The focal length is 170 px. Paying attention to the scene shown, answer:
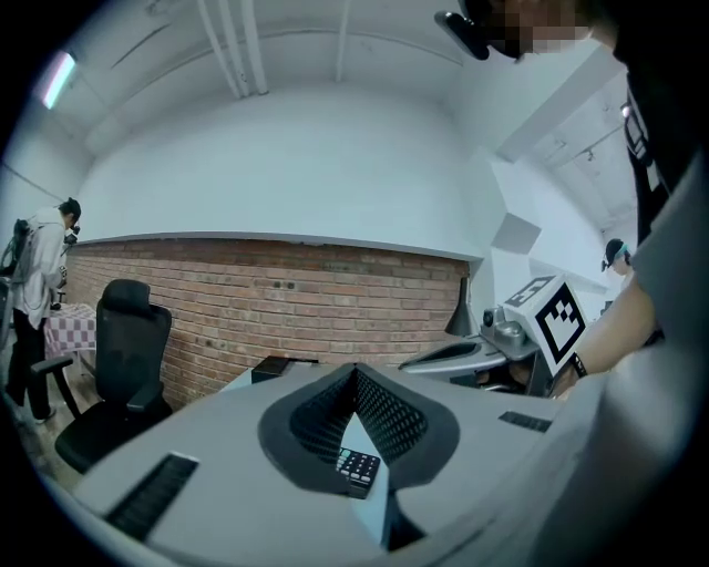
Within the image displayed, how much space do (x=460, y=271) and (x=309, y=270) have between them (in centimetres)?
88.0

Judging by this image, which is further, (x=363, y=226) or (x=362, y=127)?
(x=362, y=127)

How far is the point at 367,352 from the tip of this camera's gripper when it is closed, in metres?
0.753

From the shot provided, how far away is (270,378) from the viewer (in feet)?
1.759

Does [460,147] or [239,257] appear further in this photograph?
[460,147]

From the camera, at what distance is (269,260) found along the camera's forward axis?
801 mm

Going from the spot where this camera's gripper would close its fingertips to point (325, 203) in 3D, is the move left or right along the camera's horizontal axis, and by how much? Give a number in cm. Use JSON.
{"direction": "left", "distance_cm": 14.6}

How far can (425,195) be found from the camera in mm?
818

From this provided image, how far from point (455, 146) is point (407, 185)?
2.327ft

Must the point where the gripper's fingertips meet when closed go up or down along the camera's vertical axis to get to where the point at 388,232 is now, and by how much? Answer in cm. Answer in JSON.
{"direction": "up", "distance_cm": 27.9}

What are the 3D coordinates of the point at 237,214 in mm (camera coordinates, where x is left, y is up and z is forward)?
(560, 316, 674)

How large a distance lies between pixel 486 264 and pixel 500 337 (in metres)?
0.897

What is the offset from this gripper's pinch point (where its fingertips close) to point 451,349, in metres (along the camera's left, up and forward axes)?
(-0.109, -0.031, 0.067)

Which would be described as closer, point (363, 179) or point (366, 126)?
point (363, 179)

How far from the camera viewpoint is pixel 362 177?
782mm

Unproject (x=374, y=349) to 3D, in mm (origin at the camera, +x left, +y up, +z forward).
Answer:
(-103, -350, 801)

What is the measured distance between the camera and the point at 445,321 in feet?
2.839

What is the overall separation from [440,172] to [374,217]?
0.590 meters

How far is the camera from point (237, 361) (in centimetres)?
70.6

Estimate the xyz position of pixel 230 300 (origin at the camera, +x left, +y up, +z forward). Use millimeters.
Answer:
(639, -107, 746)

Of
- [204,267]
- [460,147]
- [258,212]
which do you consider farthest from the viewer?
[460,147]

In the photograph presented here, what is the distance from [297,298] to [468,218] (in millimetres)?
1052

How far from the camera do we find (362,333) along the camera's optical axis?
806 mm

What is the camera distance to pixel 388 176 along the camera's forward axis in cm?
80.3

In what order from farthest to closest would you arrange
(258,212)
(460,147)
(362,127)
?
(460,147)
(362,127)
(258,212)

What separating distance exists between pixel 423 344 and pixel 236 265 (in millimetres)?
1088

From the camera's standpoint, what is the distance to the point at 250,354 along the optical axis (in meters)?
0.722
